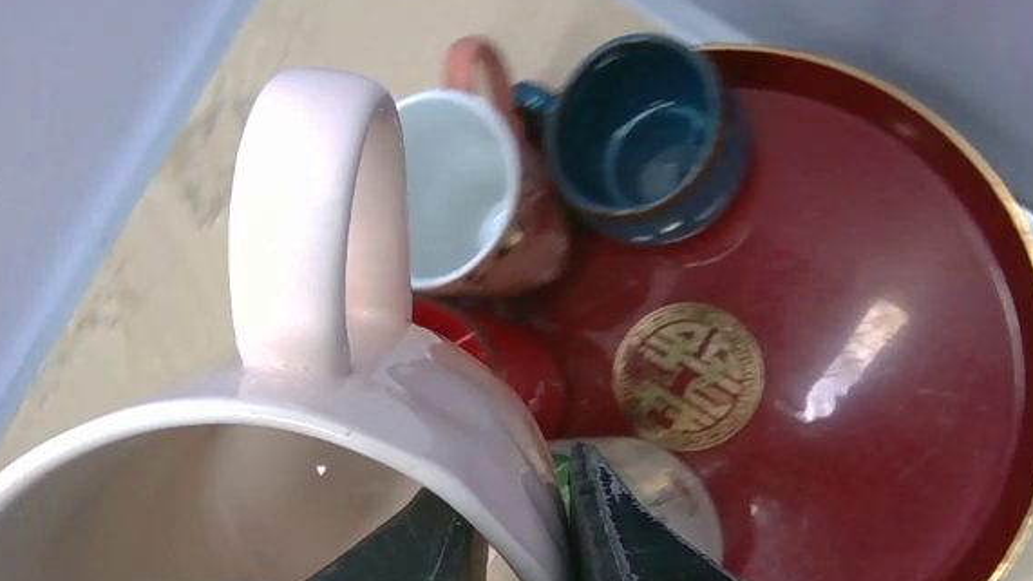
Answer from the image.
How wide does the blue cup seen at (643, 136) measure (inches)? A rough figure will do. 3 in
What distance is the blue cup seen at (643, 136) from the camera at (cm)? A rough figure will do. 38 cm
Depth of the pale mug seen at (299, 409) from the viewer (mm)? 97 mm
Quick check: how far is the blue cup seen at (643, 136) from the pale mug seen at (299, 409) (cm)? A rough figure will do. 32 cm
